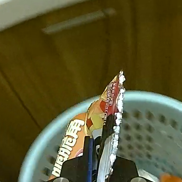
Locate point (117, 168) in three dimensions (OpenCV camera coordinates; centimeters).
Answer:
(1.2, 3.5, 8.6)

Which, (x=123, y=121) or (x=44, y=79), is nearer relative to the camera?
(x=123, y=121)

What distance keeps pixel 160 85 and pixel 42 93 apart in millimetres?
314

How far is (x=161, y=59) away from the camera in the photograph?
476mm

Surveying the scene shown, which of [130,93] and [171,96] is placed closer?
[130,93]

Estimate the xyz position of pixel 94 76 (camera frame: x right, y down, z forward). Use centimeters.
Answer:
(0.8, -3.4, 47.5)

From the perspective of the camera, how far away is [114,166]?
87 mm

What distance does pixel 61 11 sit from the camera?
1.161ft

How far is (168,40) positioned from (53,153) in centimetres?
35.2

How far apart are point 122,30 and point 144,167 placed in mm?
296

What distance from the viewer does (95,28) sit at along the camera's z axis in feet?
1.292

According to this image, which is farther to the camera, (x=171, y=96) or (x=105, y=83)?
(x=171, y=96)

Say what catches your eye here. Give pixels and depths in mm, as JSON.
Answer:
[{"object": "foil snack wrapper", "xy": [107, 131], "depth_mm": 86}]

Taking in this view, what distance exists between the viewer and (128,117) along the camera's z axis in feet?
1.050

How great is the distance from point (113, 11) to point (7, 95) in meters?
0.311

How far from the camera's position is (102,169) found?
79mm

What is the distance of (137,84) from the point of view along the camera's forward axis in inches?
20.29

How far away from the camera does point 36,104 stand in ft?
1.642
